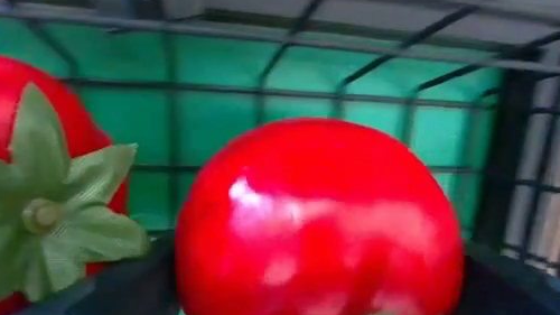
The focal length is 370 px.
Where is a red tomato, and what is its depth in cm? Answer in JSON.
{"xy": [318, 239], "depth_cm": 7.4}
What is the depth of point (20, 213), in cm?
7.4
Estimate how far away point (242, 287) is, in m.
0.077
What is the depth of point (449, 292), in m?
0.083
